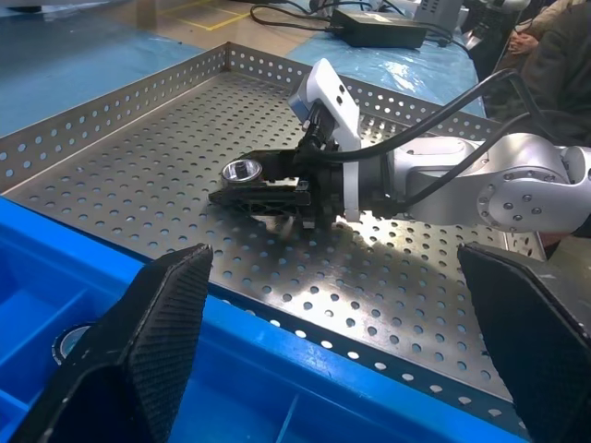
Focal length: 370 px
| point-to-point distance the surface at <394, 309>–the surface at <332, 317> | 46 millimetres |
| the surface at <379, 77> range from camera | 628 millimetres |
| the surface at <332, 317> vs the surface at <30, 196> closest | the surface at <332, 317> |
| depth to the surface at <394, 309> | 251 millimetres |
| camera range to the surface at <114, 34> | 591 millimetres |
